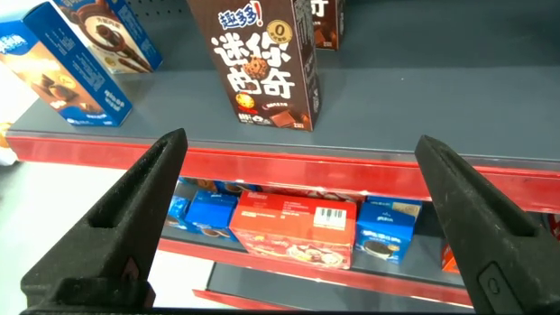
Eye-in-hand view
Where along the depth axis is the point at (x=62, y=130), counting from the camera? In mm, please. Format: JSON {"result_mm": 407}
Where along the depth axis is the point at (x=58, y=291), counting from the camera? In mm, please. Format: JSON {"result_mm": 60}
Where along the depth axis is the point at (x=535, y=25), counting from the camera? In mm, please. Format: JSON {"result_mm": 353}
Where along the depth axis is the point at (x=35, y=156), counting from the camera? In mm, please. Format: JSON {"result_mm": 432}
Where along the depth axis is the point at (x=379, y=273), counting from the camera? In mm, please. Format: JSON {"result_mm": 622}
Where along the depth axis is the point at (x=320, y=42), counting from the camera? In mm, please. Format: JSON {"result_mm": 402}
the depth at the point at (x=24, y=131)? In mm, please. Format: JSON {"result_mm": 425}
